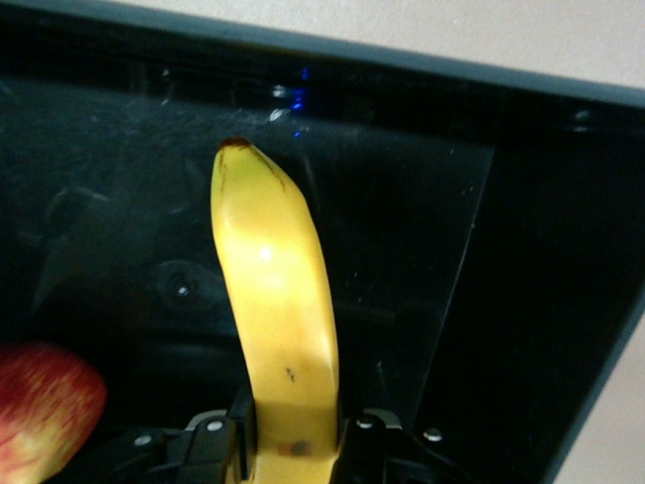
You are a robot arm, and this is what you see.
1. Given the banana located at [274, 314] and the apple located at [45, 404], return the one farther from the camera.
apple
